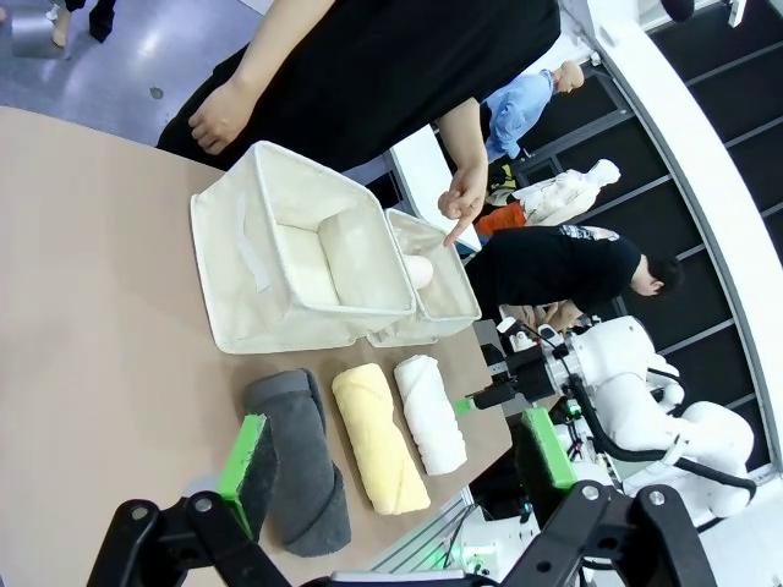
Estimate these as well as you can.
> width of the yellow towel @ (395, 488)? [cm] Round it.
7 centimeters
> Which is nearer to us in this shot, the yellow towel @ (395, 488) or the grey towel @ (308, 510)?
the grey towel
